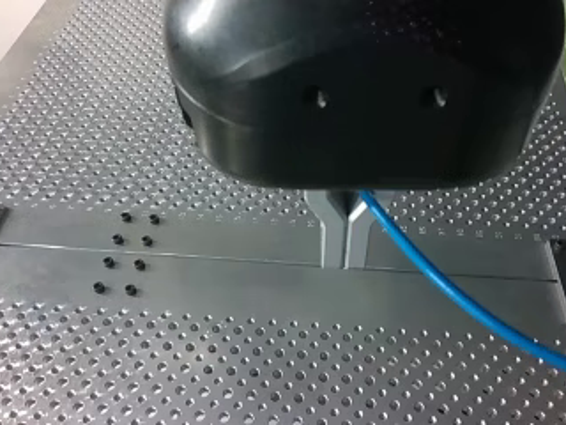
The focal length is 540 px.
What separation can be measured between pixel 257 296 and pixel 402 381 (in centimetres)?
15.5

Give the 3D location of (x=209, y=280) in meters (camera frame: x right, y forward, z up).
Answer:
(-0.072, 0.528, -0.067)

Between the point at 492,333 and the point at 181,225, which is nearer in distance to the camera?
the point at 492,333

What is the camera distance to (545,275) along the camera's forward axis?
0.528m

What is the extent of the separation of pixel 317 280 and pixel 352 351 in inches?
3.25

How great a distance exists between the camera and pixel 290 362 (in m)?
0.470

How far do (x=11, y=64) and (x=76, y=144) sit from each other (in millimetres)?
212

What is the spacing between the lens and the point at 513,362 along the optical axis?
46.7cm

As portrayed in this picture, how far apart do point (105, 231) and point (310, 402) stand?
28.1 centimetres

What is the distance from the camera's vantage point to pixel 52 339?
0.488 metres

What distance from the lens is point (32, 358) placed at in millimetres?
475

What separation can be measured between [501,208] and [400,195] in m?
0.111

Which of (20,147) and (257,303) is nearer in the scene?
(257,303)

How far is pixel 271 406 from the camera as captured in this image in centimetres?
44.2

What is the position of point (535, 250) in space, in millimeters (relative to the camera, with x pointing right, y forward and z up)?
(262, 548, -39)

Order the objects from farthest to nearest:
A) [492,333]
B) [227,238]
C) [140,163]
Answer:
1. [140,163]
2. [227,238]
3. [492,333]

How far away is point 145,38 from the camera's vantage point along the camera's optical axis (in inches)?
32.39

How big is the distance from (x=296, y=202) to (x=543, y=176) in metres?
0.293

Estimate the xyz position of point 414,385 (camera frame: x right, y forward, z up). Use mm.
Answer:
(114, 457, -149)

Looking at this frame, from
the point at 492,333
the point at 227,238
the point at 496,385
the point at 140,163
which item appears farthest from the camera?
the point at 140,163

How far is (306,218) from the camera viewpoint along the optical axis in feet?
1.903

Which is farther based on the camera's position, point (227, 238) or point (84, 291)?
point (227, 238)

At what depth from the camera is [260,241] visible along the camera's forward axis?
1.835ft
